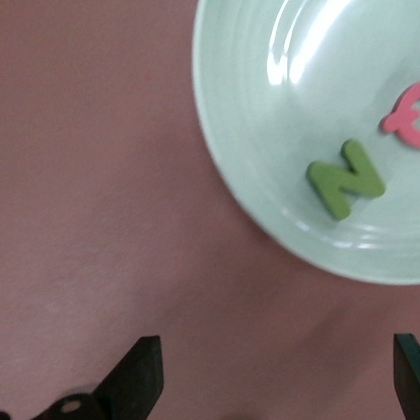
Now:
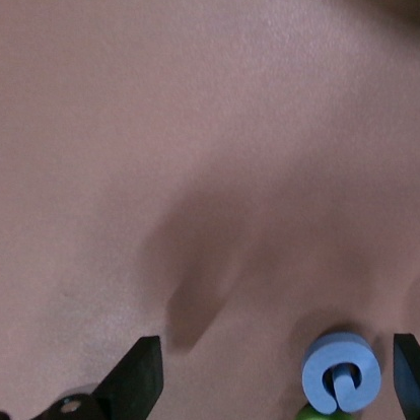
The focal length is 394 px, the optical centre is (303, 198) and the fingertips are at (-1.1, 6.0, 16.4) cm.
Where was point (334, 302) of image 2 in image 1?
[243, 410]
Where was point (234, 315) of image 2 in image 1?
[184, 399]
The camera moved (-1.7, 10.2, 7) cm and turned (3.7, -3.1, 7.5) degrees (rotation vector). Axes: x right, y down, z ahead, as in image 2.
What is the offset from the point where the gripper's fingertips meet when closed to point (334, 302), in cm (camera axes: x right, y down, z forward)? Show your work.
Match in image 1: (243, 410)
Lens distortion: small
Without the rotation = (243, 410) rotated by (-3.7, 3.1, -7.5) degrees = (293, 448)
Disparity in y = 448 − 302 = 146 px
Pixels from centre = 448 − 198 = 250 px
Depth = (focal length × move down − pixels from centre × move ahead) ÷ disparity = (394 × 10.2 − 250 × 7) ÷ 146 = (4018.8 − 1750) ÷ 146 = 2268.8 ÷ 146 = 15.5 cm
Right of the camera = (x − centre x) × depth ÷ focal length = (334 − 303) × 15.5 ÷ 394 = 1.2 cm
Down from the camera = (y − centre y) × depth ÷ focal length = (302 − 198) × 15.5 ÷ 394 = 4.1 cm
Offset = (right, down, depth) − fingertips = (1.2, 4.1, 15.5) − (-1.1, 6.0, 16.4) = (2.3, -1.9, -0.9) cm
Between the fingers? no
